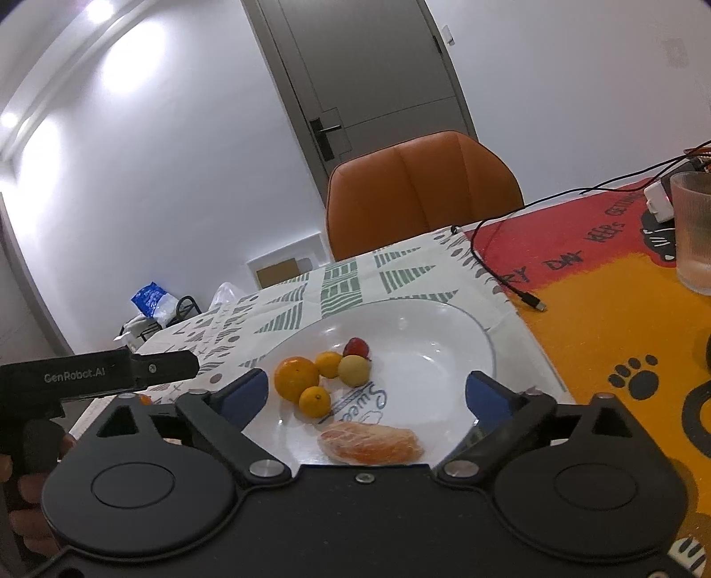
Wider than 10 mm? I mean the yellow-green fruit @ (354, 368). Yes.
